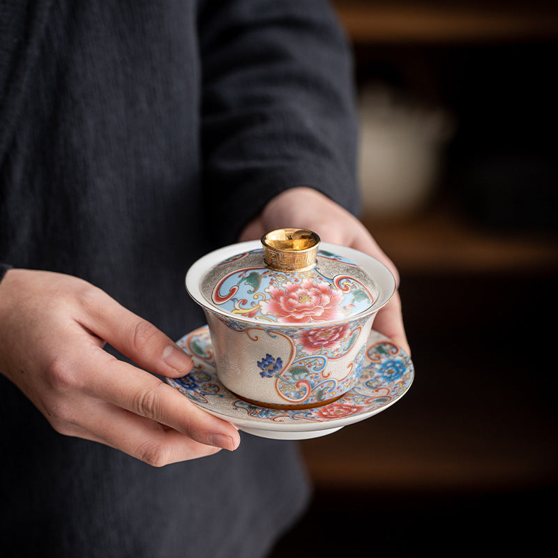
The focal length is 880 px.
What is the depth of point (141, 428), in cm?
40.9
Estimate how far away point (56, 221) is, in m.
0.486
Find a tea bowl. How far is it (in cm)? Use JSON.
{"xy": [288, 316], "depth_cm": 38.6}
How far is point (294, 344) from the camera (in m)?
0.392
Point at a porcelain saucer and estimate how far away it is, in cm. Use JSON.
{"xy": [306, 422], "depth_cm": 38.9}
